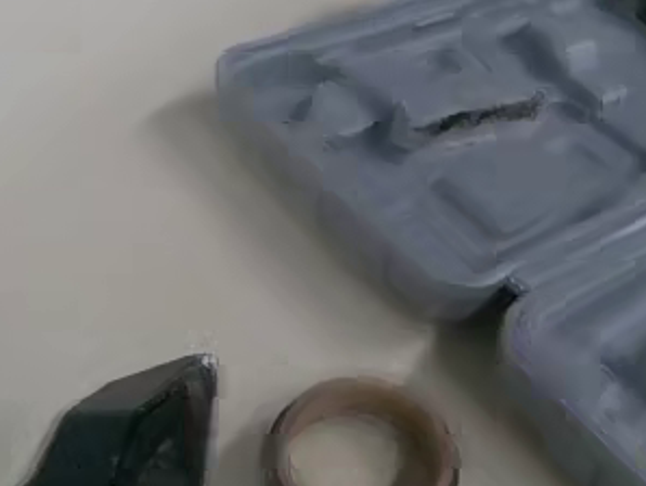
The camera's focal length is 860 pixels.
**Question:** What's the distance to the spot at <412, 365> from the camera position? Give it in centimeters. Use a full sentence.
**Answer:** Relative to the camera, the spot at <412, 365> sits at a depth of 20.8 cm.

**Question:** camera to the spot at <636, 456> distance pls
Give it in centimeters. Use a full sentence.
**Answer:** The range from the camera to the spot at <636, 456> is 17.6 cm.

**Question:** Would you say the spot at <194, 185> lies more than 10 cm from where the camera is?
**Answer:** Yes.

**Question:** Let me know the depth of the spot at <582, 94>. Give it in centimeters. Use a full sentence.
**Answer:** In camera coordinates, the spot at <582, 94> has a depth of 29.7 cm.

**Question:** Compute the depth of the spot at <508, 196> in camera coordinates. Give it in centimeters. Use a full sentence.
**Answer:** The spot at <508, 196> sits 24.9 cm from the camera.

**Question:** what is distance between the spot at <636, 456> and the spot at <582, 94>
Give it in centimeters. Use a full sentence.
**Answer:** Going straight from the spot at <636, 456> to the spot at <582, 94> covers 15.7 cm.

